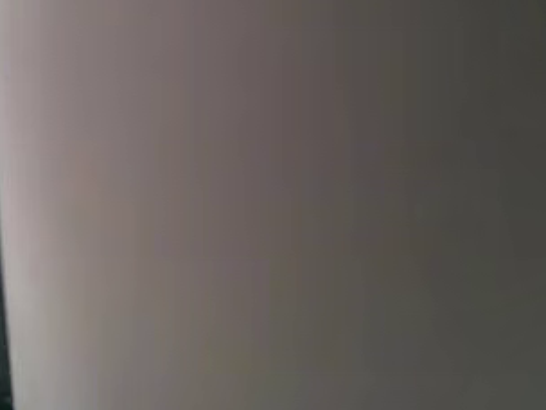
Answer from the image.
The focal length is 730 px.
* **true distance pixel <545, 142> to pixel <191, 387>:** 34 millimeters.
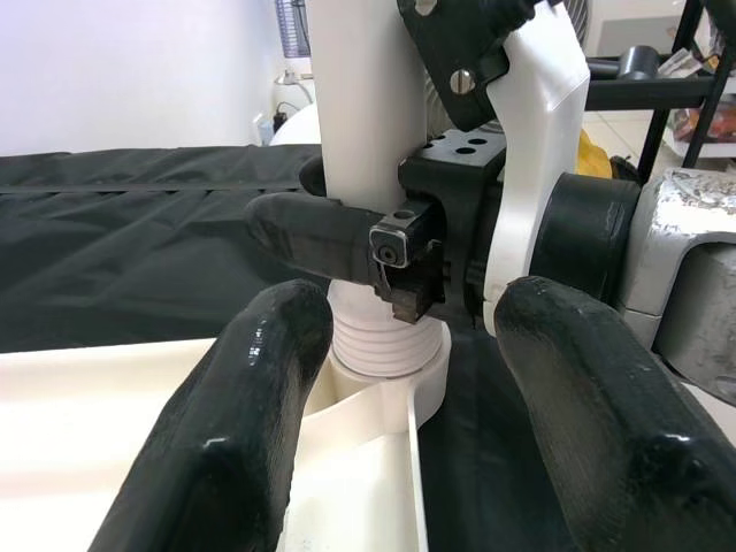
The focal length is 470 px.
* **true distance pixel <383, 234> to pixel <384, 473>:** 96 millimeters.
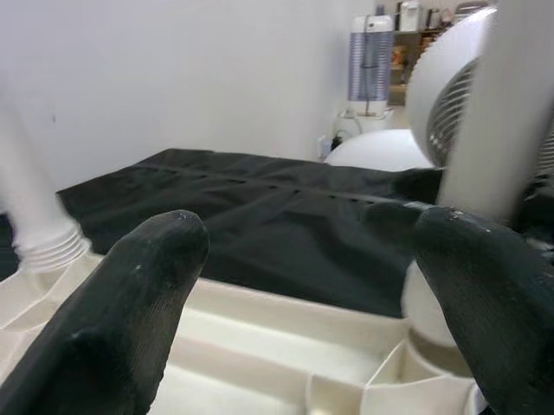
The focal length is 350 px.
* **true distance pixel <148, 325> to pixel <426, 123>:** 641 millimeters.
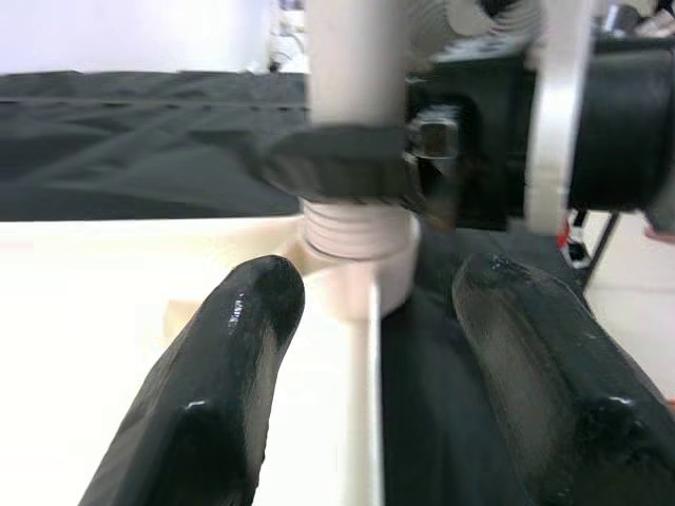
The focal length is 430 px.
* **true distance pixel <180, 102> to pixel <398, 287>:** 320 millimeters.
